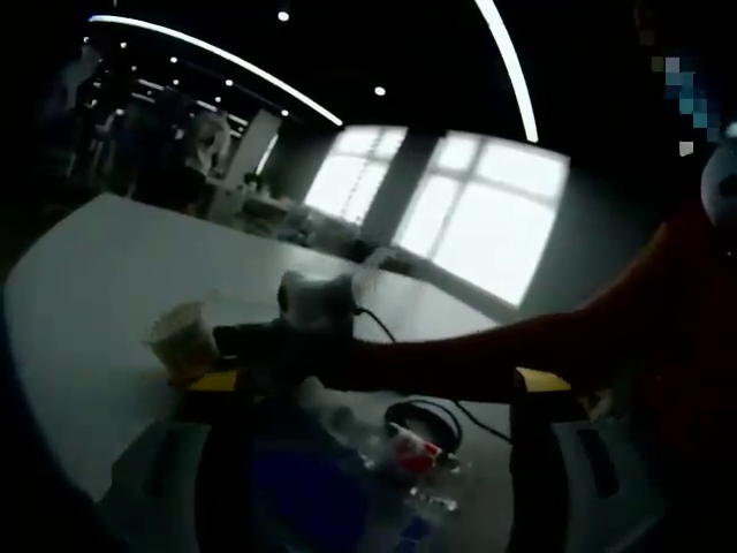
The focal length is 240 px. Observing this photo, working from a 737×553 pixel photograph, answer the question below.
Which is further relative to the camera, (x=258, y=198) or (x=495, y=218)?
(x=258, y=198)

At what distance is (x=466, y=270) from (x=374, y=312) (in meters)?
1.995

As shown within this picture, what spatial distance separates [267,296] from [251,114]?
5.894 meters

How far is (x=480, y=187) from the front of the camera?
250.1 centimetres

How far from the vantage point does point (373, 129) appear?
12.201ft

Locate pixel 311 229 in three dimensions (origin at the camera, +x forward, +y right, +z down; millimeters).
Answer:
(2868, -808, -496)

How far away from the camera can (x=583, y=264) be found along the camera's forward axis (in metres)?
1.695

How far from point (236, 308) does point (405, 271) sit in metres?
2.578

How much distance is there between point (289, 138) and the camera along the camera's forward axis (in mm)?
5181

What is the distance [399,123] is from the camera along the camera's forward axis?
133.40 inches

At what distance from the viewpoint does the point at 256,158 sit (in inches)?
182.88

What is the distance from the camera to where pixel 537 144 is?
2.074 metres

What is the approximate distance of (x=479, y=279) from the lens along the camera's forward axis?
2.382 meters

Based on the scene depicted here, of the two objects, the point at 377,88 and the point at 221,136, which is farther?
the point at 377,88

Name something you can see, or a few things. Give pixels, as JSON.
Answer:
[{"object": "red sleeve", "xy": [541, 346]}, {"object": "cup", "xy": [182, 340]}]

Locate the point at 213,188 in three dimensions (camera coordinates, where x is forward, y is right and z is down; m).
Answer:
(2.295, -1.946, -0.974)

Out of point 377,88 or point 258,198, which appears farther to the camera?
point 258,198

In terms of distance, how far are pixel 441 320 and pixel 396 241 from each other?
2156mm
